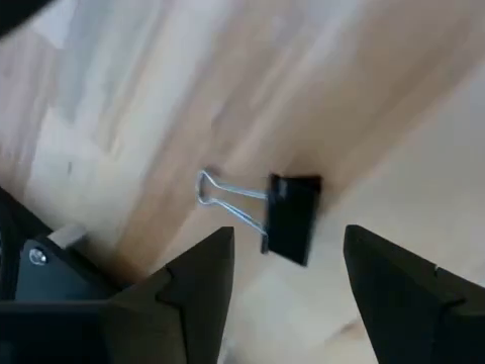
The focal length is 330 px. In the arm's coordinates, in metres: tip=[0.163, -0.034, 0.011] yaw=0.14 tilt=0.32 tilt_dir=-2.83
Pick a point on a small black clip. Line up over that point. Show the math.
Small black clip: pixel (289, 218)
Where the gripper would land: (304, 214)
Gap right in the image ≈ -0.005 m
Gap up in the image ≈ -0.002 m
Image right, in the arm's axes = (cos(yaw), sin(yaw)) = (cos(0.14), sin(0.14)) = (0.990, 0.140)
Image up, in the arm's axes = (-sin(yaw), cos(yaw)) = (-0.140, 0.990)
Move = gap right × image right + gap up × image up = -0.005 × (0.990, 0.140) + (-0.002) × (-0.140, 0.990) = (-0.005, -0.003) m
Goal = tip + move = (0.163, -0.034) + (-0.005, -0.003) = (0.158, -0.037) m
Distance to move = √((-0.005)² + (-0.003)²) = 0.006 m
Lined up already (within 0.02 m)? 0.006 < 0.02, so yes
